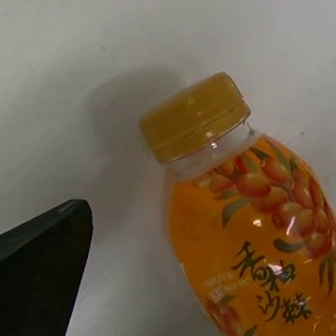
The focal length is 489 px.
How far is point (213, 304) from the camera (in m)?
0.184
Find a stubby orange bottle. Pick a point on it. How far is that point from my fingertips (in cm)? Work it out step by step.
Where the fingertips would meet: pixel (218, 217), depth: about 14.9 cm
Stubby orange bottle: pixel (262, 247), depth: about 16.4 cm
Forward = object depth - fingertip depth = 16.4 - 14.9 = 1.5 cm
Right of the fingertips: about 1.4 cm
Down from the fingertips: about 1.2 cm
Total distance = sqrt(forward^2 + right^2 + down^2) = sqrt(1.5^2 + 1.4^2 + 1.2^2) = 2.4 cm
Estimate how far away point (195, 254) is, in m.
0.178
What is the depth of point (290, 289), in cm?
16.9
